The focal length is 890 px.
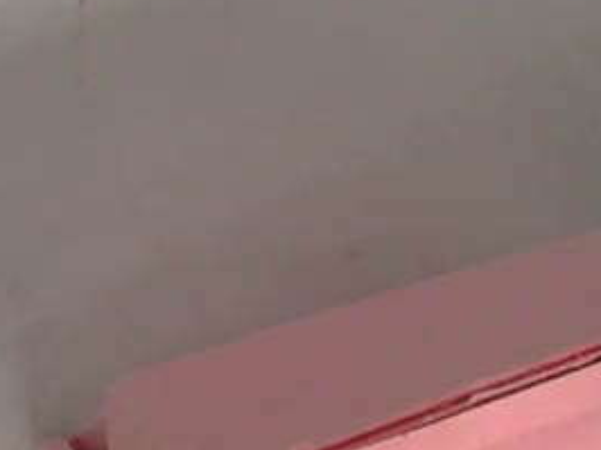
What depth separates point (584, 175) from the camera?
253mm

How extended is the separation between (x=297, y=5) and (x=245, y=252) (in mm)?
66

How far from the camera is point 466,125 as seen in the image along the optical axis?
0.799 feet

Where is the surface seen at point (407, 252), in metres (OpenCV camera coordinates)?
(0.026, 0.007, 0.231)

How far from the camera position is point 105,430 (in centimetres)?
19.0

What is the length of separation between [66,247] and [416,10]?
0.11 meters

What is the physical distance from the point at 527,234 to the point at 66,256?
0.12m

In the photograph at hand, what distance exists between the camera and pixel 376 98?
0.24 m

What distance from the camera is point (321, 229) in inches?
8.81

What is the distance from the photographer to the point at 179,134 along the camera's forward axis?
0.710 feet

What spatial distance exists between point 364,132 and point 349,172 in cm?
1.2

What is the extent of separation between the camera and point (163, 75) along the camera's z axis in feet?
0.72

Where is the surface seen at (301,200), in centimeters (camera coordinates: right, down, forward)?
(0.0, -0.6, 22.4)

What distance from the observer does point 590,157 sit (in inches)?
10.01

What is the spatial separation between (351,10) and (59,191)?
0.09m

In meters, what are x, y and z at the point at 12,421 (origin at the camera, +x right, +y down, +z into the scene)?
(-0.064, 0.044, 0.189)

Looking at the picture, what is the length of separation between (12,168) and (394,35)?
10.6 cm

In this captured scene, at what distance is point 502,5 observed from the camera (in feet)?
0.84
